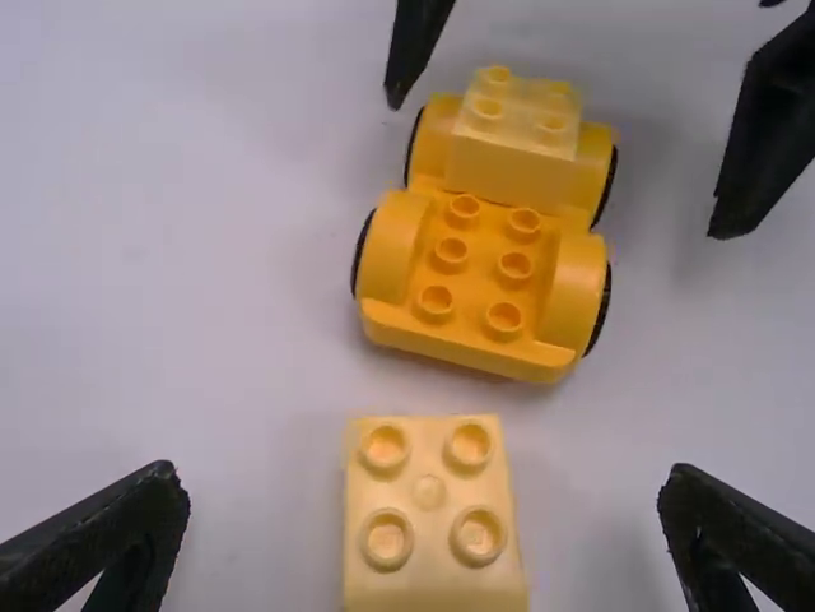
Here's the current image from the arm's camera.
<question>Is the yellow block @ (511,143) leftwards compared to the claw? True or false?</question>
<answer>False</answer>
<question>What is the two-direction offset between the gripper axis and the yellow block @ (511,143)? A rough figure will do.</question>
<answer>Right: 2 cm, up: 6 cm</answer>
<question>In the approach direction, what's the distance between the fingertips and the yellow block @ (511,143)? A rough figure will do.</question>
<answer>6 cm</answer>
